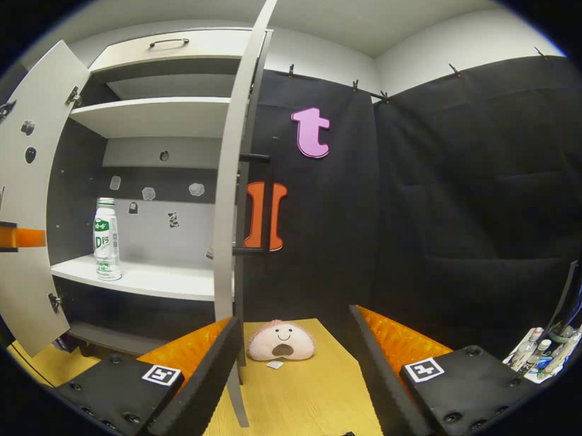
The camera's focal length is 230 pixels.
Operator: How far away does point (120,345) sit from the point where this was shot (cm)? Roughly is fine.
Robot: 41 cm.
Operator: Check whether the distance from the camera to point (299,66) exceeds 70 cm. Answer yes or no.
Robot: Yes.
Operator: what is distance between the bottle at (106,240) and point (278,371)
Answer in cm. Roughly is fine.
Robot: 69 cm.
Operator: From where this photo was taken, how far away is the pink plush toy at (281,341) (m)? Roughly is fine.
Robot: 0.66 m.
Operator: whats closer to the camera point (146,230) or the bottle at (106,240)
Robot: The bottle at (106,240).
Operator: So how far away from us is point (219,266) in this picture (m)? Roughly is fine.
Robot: 0.19 m.
